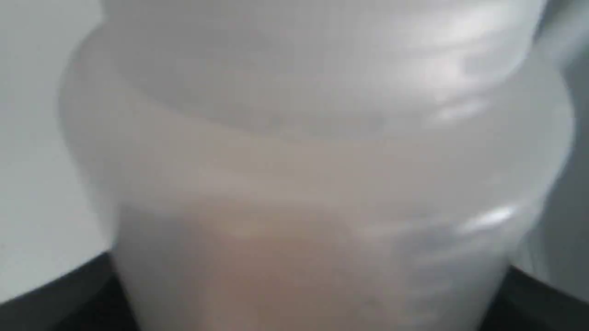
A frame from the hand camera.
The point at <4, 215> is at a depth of 19 centimeters.
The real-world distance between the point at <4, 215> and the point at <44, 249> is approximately 2 centimeters.
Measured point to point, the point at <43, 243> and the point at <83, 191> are 3 centimeters apart.
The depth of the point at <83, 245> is 21 centimeters.
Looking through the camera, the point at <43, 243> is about 19 centimeters away.
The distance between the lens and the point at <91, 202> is 21 centimeters.
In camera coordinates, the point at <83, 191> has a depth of 20 centimeters.
